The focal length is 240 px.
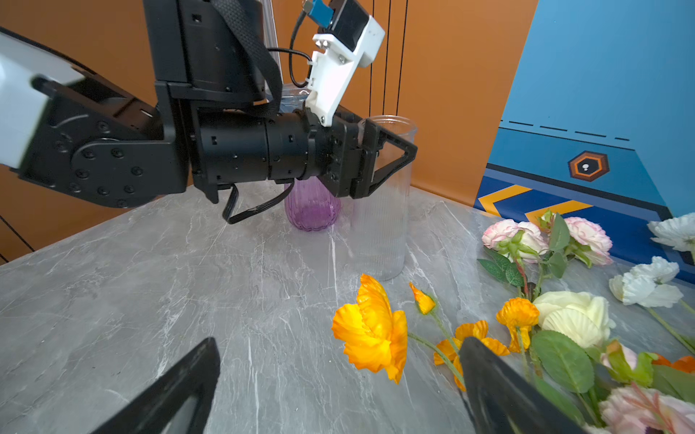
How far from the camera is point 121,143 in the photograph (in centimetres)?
14.5

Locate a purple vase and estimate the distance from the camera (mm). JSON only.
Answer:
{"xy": [312, 211], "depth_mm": 434}

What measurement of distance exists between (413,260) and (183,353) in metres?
0.329

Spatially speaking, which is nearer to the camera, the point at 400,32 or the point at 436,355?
the point at 436,355

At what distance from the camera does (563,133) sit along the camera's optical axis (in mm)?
382

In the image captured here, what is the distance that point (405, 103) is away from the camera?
52.6 centimetres

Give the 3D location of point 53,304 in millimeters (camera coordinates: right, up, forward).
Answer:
(-407, -127, 346)

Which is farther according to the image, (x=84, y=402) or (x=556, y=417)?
(x=84, y=402)

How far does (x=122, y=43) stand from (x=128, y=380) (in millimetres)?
573

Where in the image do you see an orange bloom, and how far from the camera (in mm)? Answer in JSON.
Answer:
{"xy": [373, 330], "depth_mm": 160}

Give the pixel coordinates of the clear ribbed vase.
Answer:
(380, 233)

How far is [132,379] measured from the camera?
0.267 metres

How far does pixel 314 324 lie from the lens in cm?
30.9

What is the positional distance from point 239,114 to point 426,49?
1.371ft

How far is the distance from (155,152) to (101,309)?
32.6 cm

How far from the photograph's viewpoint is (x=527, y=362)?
0.267 meters

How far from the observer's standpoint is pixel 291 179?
8.78 inches

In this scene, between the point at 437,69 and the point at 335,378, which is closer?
the point at 335,378

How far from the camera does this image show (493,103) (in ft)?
1.390

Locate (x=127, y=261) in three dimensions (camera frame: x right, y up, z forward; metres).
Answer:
(-0.353, -0.081, 0.407)
